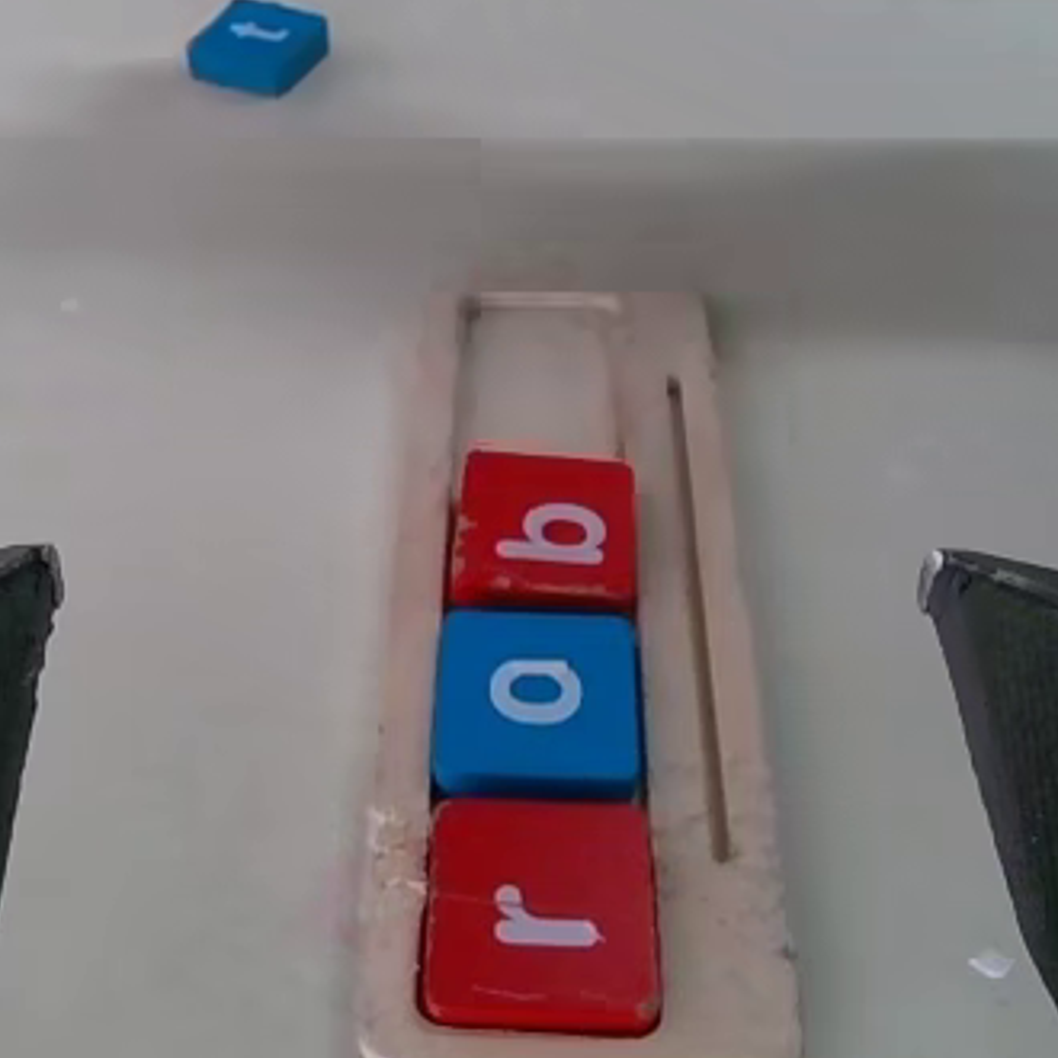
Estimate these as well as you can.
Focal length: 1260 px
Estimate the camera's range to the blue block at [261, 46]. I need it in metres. 0.341 m, roughly.
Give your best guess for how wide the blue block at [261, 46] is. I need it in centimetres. I'd say 3.6 cm.
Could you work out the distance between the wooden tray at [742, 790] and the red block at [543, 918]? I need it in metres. It comes to 0.039 m.
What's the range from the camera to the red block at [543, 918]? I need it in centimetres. Approximately 17.2 cm.
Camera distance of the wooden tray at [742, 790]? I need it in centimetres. That's 18.9 cm.
